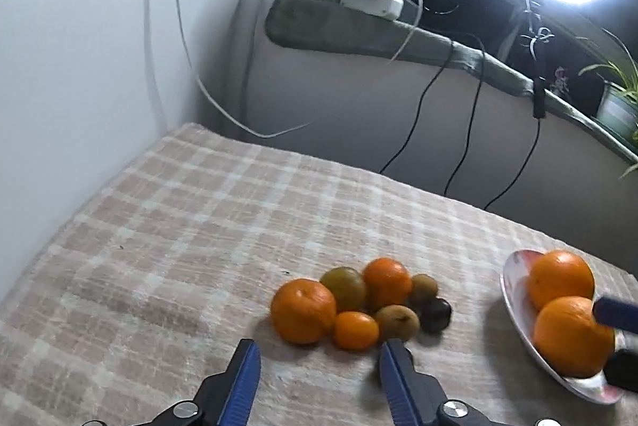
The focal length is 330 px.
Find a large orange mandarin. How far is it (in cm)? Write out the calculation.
Pixel: (304, 304)
Opposite edges: (270, 311), (335, 311)
Size in pixels = 335 - 270 = 65 px
Real size ≈ 3.8 cm
Depth = focal length * real size / size in pixels = 330 * 3.8 / 65 = 19.3 cm
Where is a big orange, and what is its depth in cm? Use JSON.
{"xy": [556, 275], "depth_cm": 23.1}
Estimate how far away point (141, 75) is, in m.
0.25
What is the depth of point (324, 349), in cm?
19.5
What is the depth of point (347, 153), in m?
0.52
